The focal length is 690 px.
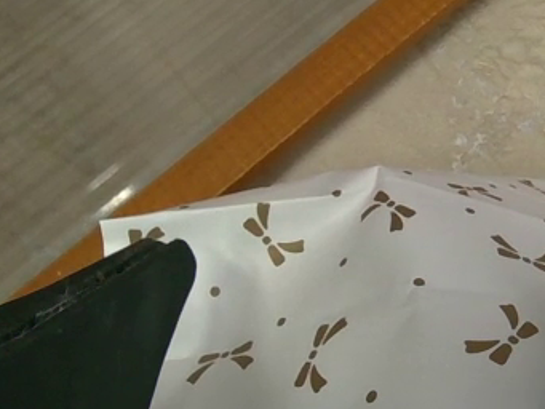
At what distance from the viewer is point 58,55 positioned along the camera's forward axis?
27.7cm

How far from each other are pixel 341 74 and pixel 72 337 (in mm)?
155

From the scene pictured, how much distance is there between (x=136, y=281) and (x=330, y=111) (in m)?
0.126

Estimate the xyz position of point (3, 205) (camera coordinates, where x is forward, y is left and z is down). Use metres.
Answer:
(0.270, 0.093, -0.001)

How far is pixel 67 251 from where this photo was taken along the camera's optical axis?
0.248 m

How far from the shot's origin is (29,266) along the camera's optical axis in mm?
266

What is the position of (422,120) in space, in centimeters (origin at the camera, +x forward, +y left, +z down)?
(26.2, -5.8, -3.2)

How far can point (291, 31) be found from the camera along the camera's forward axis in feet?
0.887

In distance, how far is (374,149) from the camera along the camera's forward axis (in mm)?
262

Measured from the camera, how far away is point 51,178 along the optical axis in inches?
10.66

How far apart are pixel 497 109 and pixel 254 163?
0.323 ft

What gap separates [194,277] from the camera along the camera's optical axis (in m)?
0.173

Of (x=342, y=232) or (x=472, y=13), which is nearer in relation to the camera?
(x=342, y=232)

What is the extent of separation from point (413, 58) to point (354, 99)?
0.029 meters

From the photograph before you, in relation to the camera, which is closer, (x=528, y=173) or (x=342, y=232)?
(x=342, y=232)

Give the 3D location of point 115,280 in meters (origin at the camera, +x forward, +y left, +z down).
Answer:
(0.127, 0.026, 0.013)

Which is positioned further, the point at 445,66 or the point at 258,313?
the point at 445,66

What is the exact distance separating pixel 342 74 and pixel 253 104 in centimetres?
3.3

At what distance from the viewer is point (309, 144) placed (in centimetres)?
26.4

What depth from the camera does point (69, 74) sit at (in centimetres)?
27.6
